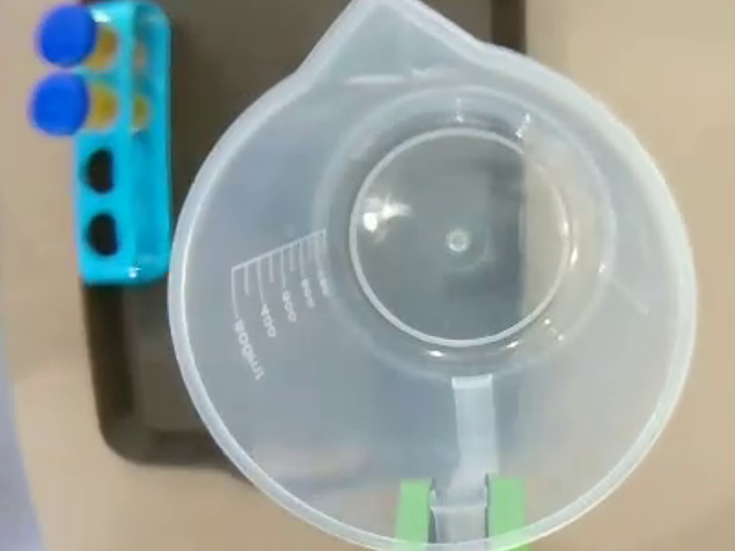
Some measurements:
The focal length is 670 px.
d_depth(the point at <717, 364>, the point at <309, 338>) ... 10.1 inches
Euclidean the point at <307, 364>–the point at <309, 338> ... 0.4 inches
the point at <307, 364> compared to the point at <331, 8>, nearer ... the point at <307, 364>
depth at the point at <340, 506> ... 5.0 inches
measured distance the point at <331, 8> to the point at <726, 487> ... 17.7 inches
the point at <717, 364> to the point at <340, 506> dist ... 15.6 inches
